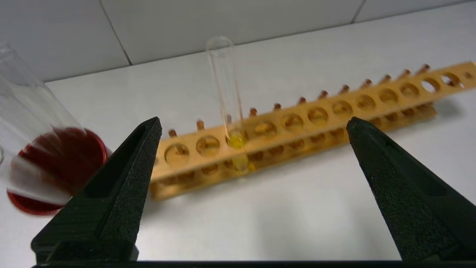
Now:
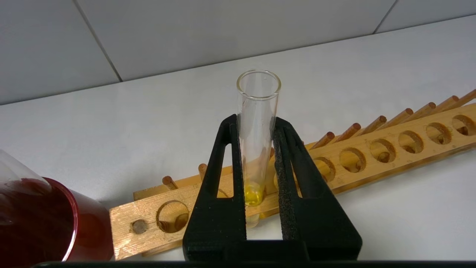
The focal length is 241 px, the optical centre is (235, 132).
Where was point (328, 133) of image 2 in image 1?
[301, 98]
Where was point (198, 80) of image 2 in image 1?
[197, 64]
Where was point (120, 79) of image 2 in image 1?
[130, 63]
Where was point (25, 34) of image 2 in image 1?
[57, 23]
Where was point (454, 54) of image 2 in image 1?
[422, 41]
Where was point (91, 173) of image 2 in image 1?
[108, 138]
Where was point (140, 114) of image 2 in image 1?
[147, 91]
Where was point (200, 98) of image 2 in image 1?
[199, 78]
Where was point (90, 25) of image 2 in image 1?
[108, 14]
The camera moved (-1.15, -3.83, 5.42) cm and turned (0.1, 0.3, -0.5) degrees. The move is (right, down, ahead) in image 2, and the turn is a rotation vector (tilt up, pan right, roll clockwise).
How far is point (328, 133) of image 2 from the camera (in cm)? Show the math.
In image 1: (301, 98)
Lens distortion: small
Corrected for the turn = (301, 98) rotated by (-0.1, -0.3, 0.5) degrees = (300, 99)
Disparity in y = 99 − 133 = -34 px
Pixels from centre = 99 − 132 = -33 px
Depth = (focal length × move down − pixels from centre × move ahead) / disparity = (241 × (-3.83) − (-33) × 5.42) / (-34) = (-923.03 − (-178.86)) / (-34) = -744.17 / (-34) = 21.9 cm
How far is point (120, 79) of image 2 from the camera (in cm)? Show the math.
In image 1: (130, 63)
Lens distortion: small
Corrected for the turn = (130, 63) rotated by (-0.1, -0.3, 0.5) degrees = (129, 62)
Disparity in y = 62 − 79 = -17 px
Pixels from centre = 62 − 132 = -70 px
Depth = (focal length × move down − pixels from centre × move ahead) / disparity = (241 × (-3.83) − (-70) × 5.42) / (-17) = (-923.03 − (-379.4)) / (-17) = -543.63 / (-17) = 32.0 cm
